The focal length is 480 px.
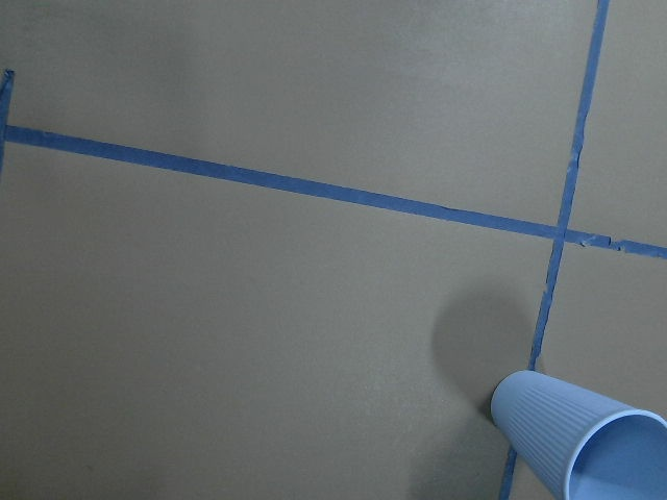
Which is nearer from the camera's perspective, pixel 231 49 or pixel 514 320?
pixel 231 49

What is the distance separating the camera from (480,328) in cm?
37.8

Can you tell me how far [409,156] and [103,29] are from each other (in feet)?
0.709

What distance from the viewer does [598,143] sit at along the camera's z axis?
38.4cm

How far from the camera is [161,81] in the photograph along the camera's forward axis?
0.312 metres

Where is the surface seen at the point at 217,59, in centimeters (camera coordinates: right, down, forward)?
(-7.6, -12.7, 31.8)

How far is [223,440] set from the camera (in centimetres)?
34.4

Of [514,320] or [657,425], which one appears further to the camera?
[514,320]

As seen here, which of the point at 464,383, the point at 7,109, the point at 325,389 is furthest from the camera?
the point at 464,383

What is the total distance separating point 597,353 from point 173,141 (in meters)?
0.371

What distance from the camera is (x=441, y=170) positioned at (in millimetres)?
358

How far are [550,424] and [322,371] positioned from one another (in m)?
0.156

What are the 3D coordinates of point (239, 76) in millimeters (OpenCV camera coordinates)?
(-63, -117, 321)

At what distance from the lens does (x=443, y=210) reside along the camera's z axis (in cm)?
36.2

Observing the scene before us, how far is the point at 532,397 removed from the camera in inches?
13.62

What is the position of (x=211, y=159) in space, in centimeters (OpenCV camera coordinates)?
(-8.2, -6.2, 32.3)

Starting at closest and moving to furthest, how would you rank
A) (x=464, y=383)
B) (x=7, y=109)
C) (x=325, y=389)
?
1. (x=7, y=109)
2. (x=325, y=389)
3. (x=464, y=383)

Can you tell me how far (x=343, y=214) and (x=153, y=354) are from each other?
0.162 m

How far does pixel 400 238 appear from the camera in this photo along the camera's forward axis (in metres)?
0.357

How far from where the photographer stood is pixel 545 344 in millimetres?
392

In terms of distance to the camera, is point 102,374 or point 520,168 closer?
point 102,374

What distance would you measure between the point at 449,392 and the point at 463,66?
0.808 feet

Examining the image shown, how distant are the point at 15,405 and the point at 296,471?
19.5 centimetres
